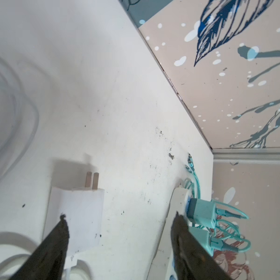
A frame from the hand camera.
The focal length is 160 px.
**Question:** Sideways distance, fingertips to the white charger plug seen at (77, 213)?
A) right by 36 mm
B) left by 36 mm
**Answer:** B) left by 36 mm

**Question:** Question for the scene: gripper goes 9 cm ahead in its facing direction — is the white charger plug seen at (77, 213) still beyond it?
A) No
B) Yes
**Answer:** A) No

